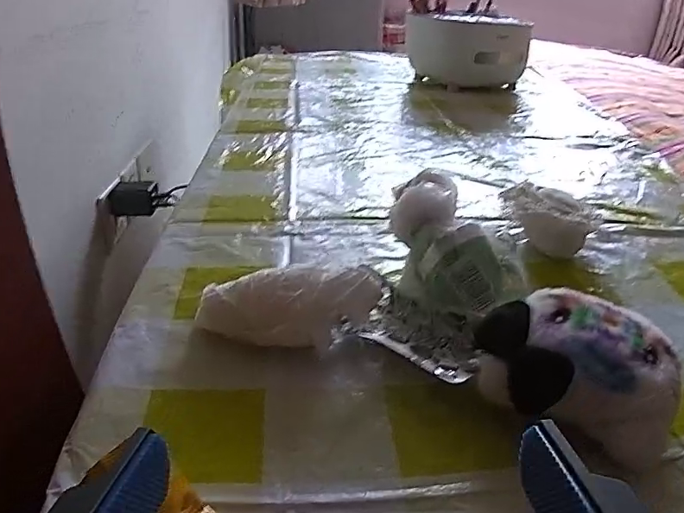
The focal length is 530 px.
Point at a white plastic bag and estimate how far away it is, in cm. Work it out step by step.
Pixel: (281, 307)
Edges: (199, 306), (372, 308)
Size in pixels = √((372 - 199)² + (308 - 306)²) = 173 px
Actual size ≈ 8.8 cm
Distance from the camera = focal length · actual size / size in pixels = 530 · 8.8 / 173 = 27.0 cm
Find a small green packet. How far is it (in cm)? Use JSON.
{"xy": [453, 263], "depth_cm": 27.0}
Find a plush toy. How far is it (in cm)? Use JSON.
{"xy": [570, 367], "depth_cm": 20.3}
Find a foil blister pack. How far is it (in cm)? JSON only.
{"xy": [419, 341], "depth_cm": 26.0}
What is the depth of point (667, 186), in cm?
49.1
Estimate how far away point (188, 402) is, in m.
0.234
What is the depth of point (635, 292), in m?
0.321
